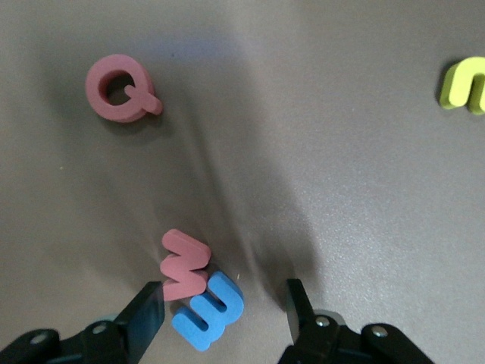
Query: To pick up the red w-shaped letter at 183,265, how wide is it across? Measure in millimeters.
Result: 23 mm.
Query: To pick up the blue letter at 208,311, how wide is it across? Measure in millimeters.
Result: 22 mm.
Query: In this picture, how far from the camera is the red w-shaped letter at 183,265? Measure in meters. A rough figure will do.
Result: 0.15 m.
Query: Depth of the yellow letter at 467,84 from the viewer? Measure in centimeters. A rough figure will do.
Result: 14 cm.
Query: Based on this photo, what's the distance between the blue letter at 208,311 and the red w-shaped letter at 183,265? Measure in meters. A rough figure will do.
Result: 0.03 m.
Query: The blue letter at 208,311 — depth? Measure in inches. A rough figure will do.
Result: 6 in.
